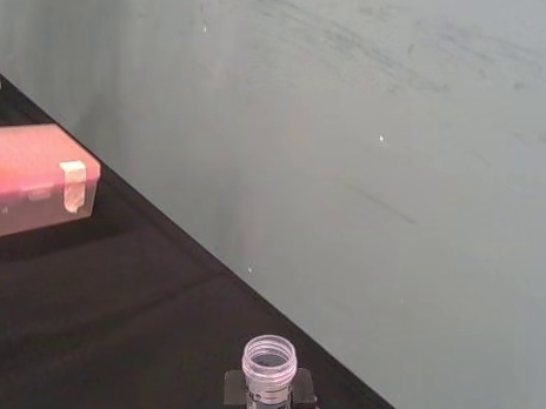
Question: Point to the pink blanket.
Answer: Not visible.

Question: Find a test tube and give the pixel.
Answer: <268, 391>

